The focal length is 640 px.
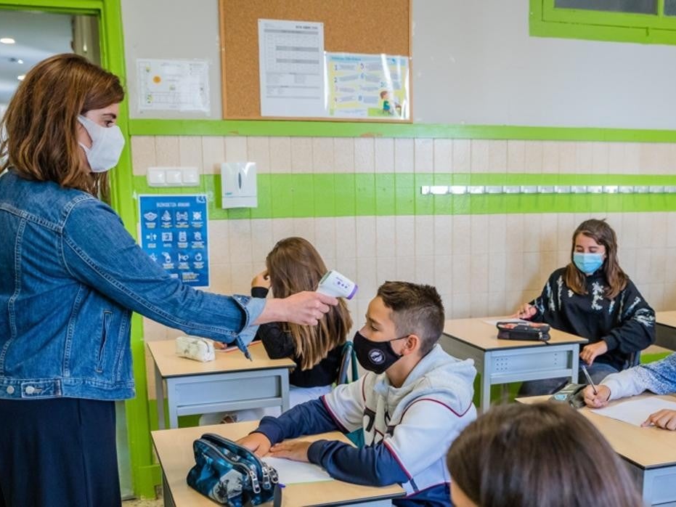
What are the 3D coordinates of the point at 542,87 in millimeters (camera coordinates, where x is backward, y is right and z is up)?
(-3872, 1254, 1016)

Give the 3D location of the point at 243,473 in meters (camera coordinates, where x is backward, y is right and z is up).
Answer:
(-1.46, -0.21, -0.50)

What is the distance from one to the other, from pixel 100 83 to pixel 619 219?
355 cm

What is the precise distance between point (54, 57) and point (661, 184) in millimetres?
3879

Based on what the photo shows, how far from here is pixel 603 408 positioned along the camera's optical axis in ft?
7.09

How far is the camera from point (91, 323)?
1.45m

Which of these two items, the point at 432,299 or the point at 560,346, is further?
the point at 560,346

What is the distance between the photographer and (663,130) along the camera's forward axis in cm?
410

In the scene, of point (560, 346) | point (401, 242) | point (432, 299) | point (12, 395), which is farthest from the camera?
point (401, 242)

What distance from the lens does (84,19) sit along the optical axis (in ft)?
13.0

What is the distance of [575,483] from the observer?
30.5 inches

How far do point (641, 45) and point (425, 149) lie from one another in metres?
1.61

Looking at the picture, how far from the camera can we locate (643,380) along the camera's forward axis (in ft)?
7.51

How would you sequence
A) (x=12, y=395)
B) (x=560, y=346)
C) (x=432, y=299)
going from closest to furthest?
(x=12, y=395) < (x=432, y=299) < (x=560, y=346)

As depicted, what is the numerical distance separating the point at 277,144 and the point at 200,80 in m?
0.51

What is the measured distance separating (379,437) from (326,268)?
62.0 inches

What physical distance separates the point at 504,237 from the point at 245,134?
1.70 m

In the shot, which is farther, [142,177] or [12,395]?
[142,177]

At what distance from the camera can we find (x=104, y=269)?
1394 millimetres

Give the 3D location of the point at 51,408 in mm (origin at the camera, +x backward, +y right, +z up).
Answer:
(-1407, -623, -338)

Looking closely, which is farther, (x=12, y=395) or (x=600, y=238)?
(x=600, y=238)

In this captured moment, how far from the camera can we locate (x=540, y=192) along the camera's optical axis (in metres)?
3.95

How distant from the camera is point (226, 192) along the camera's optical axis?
339 centimetres
